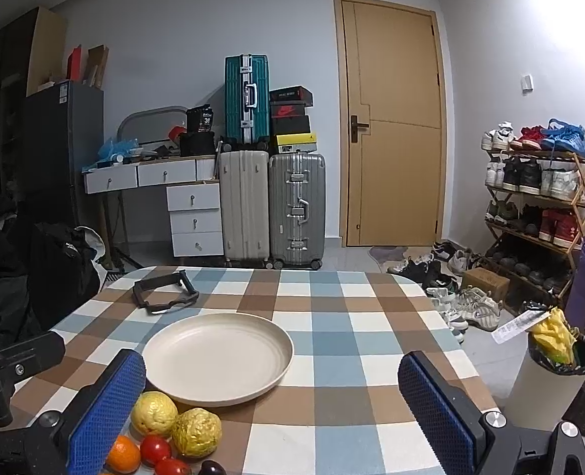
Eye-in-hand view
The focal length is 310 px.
Question: From where the camera is, is the spot at (337, 250) the more distant one compared to the spot at (36, 395)? (Y/N)
Answer: Y

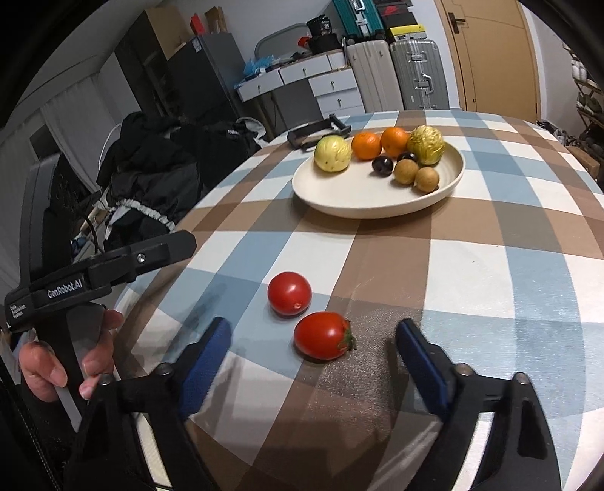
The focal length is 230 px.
Question: From where the camera is, is the spot at (438, 364) the more distant one compared to the spot at (353, 82)? (Y/N)
Answer: N

